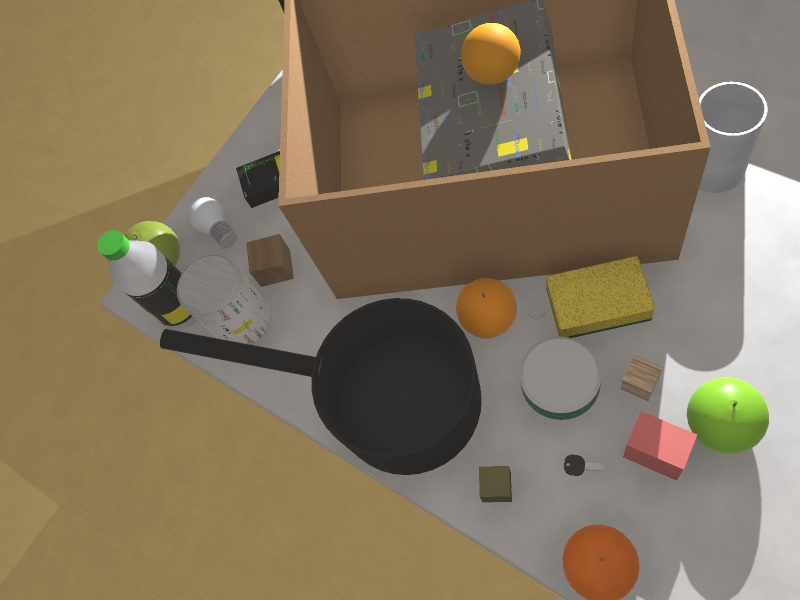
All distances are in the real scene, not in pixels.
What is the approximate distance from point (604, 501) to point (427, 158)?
1.324 ft

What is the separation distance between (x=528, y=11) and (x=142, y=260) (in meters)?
0.51

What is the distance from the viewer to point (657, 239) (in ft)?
2.79

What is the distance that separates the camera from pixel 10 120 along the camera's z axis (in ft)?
6.78

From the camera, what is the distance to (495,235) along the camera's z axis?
83.0cm

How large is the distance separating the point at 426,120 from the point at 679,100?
0.867ft

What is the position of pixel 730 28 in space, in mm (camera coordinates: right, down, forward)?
(424, -348, 1013)

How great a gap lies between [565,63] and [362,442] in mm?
550

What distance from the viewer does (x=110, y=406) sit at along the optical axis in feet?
5.47

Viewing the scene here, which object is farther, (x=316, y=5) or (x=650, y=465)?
(x=316, y=5)

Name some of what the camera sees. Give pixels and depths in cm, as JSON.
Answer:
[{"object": "block", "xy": [659, 445], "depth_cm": 76.7}, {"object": "cube", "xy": [641, 377], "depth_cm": 81.9}]

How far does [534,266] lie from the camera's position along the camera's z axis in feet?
2.95

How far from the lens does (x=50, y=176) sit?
196.1cm

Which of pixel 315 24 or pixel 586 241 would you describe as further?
pixel 315 24

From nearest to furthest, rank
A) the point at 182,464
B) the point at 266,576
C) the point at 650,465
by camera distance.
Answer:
the point at 650,465 < the point at 266,576 < the point at 182,464

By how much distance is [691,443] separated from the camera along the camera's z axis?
0.76 metres

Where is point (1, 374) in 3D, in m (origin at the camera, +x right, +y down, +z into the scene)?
(-0.882, 0.165, 1.750)

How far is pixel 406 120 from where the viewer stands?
3.428 ft
